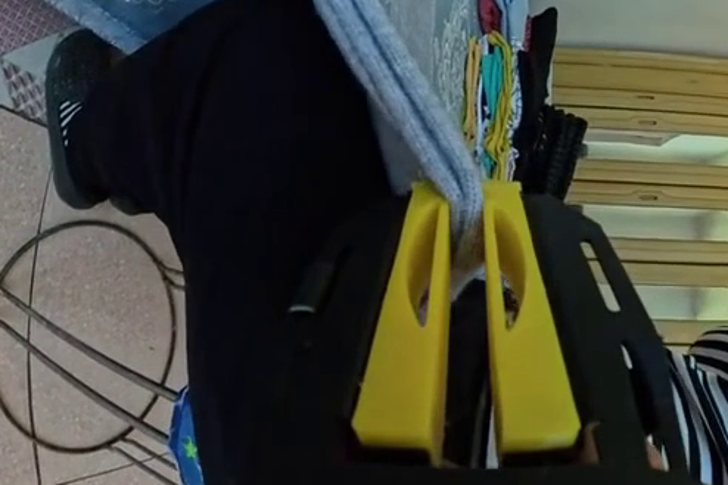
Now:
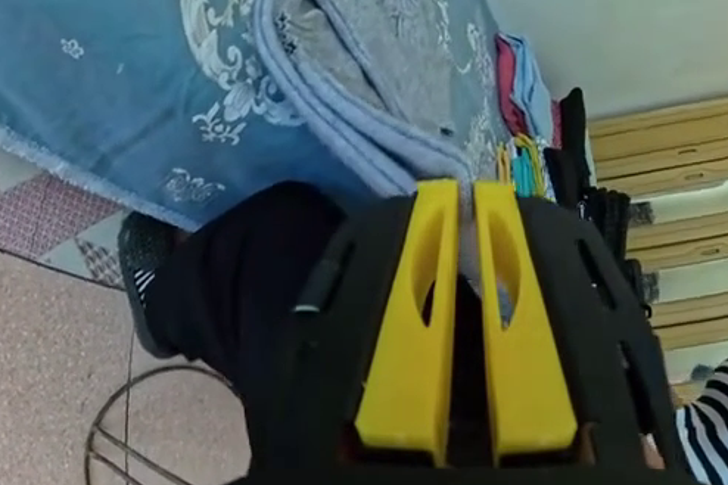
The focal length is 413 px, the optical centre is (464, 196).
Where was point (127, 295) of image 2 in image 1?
[48, 131]
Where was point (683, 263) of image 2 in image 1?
[621, 202]
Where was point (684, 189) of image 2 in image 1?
[636, 132]
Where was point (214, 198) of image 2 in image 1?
[172, 2]
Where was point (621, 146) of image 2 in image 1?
[583, 77]
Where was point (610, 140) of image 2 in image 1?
[574, 69]
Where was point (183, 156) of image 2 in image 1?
out of view
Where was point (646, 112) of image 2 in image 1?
[612, 50]
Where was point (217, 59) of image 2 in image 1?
out of view
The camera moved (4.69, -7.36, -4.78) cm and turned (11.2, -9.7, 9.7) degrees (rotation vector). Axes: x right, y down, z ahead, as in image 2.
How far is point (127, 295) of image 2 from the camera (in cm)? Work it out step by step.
In image 1: (48, 131)
Lens distortion: too large to triangulate
Depth by eye ≈ 54.1 cm
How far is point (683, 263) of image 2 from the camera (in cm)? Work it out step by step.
In image 1: (621, 202)
Lens distortion: too large to triangulate
Depth by eye ≈ 156.3 cm
